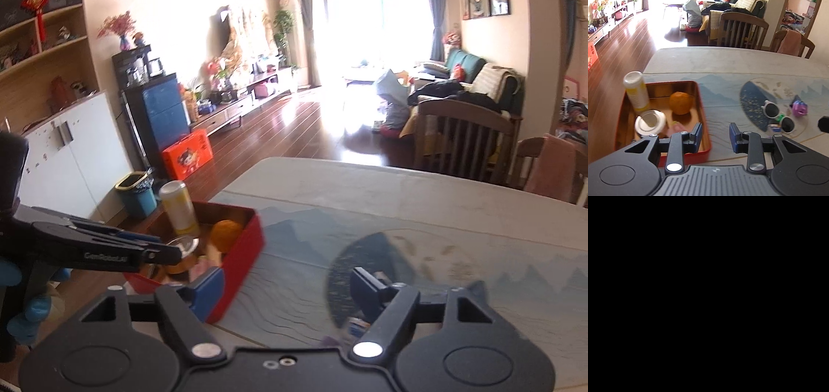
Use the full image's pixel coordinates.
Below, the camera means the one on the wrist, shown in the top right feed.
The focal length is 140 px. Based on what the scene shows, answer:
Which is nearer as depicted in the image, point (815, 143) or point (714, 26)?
point (815, 143)

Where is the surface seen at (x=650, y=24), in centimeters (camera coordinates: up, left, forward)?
(172.6, 140.7, 279.9)

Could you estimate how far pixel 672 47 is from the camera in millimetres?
568

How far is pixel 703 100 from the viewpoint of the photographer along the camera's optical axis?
1.284 feet

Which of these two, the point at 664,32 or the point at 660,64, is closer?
the point at 660,64

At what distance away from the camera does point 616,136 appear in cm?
22.4

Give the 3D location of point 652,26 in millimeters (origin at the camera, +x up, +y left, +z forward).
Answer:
(1575, 1279, 2677)

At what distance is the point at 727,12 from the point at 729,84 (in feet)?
3.014

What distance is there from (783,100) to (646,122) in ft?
1.351

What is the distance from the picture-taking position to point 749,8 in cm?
176.7

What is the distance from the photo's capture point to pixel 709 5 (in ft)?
7.088

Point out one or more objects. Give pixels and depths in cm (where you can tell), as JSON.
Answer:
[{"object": "round white compact", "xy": [650, 121], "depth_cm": 28.9}, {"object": "purple toy", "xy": [800, 109], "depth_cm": 35.0}, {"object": "red tin box", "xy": [687, 159]}, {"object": "upright yellow-and-white bottle", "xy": [637, 93], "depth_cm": 26.5}]

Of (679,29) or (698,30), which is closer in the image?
(698,30)

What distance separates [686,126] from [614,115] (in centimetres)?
118.3

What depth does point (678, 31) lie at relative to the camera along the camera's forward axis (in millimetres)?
2524

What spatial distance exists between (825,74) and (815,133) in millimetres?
509

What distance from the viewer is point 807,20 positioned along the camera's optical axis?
2.207 metres

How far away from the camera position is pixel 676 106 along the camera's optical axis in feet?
1.012
